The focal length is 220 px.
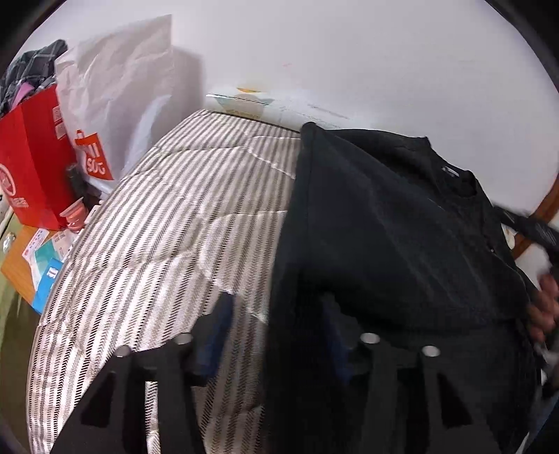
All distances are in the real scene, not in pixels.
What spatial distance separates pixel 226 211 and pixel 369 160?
188mm

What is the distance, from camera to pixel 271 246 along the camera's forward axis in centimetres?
15.6

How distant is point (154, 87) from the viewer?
0.214m

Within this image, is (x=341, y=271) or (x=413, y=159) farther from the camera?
(x=413, y=159)

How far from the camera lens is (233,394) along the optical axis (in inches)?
3.58

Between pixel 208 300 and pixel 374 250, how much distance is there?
121mm

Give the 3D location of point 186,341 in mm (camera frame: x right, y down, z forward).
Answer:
(-35, 39, 73)

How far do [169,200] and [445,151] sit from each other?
46.3 centimetres

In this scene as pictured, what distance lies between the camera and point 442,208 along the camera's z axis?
0.889ft

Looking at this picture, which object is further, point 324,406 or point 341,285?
point 341,285

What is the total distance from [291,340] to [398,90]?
0.380 meters

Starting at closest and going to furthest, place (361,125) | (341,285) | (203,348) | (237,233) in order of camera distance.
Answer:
(203,348), (341,285), (237,233), (361,125)

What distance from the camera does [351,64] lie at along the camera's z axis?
0.228 metres

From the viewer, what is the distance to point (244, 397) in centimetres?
9.2

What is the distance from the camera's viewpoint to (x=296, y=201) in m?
0.170

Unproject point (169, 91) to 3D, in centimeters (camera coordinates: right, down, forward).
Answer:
(-16.2, -22.8, 23.7)

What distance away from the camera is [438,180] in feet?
0.935

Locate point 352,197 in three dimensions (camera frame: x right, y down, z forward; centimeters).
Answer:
(6.8, -3.9, 17.8)

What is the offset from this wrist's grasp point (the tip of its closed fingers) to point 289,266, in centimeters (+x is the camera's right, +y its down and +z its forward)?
(0.8, -1.9, 0.0)

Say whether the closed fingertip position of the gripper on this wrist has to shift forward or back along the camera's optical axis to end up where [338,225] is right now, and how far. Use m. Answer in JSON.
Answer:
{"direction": "forward", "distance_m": 0.026}

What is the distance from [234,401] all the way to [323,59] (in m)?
0.398

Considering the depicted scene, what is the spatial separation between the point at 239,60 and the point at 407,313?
387mm

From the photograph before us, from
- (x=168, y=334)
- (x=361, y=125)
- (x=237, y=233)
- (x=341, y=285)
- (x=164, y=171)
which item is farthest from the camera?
(x=361, y=125)

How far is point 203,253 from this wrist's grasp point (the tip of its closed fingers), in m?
0.055

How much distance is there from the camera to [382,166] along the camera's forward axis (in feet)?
0.786

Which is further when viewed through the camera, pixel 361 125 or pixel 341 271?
pixel 361 125

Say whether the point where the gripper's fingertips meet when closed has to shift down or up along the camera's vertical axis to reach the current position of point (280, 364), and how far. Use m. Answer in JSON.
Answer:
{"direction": "down", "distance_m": 0.033}
